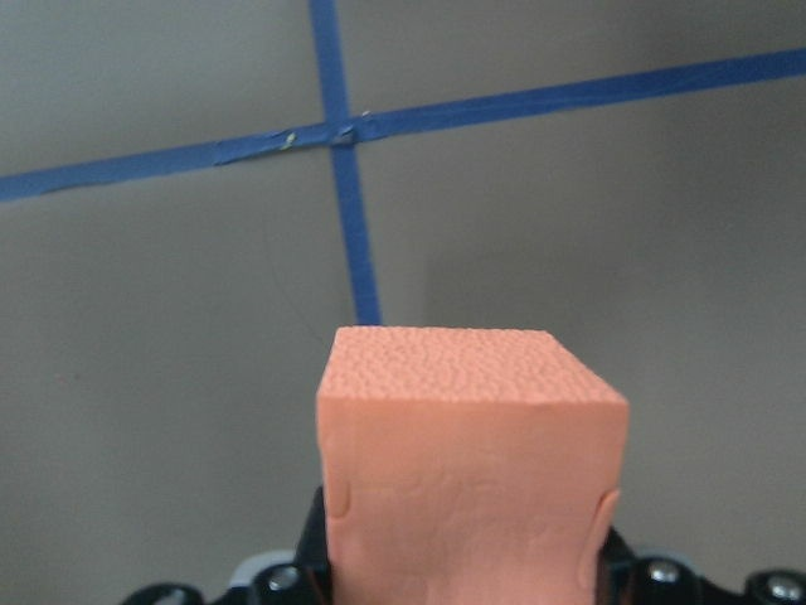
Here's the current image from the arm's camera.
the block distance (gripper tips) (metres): 0.054
